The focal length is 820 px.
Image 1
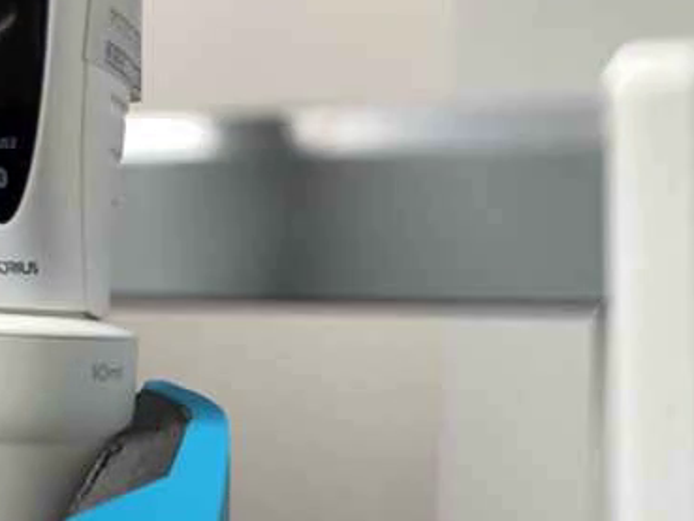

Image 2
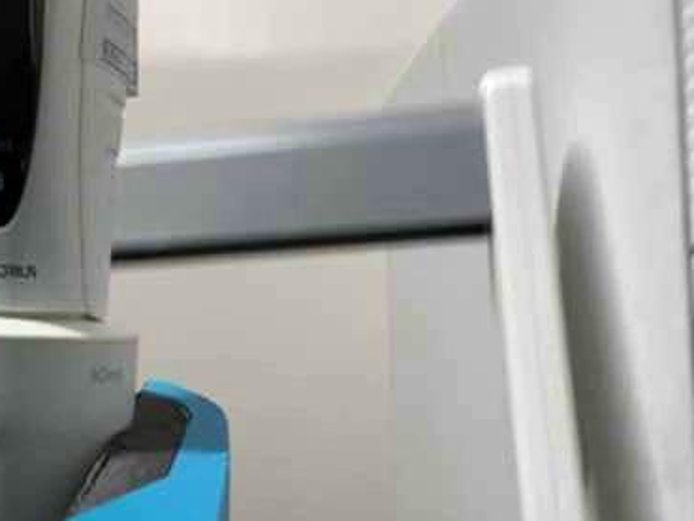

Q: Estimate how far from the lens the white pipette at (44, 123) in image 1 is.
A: 10.9 centimeters
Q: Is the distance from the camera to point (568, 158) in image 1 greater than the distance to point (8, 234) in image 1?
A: yes
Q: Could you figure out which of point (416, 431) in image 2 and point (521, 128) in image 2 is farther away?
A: point (416, 431) in image 2
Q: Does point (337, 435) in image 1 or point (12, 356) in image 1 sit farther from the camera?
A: point (337, 435) in image 1
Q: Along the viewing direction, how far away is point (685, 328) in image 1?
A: 18.1 centimeters
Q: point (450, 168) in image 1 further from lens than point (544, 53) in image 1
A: no
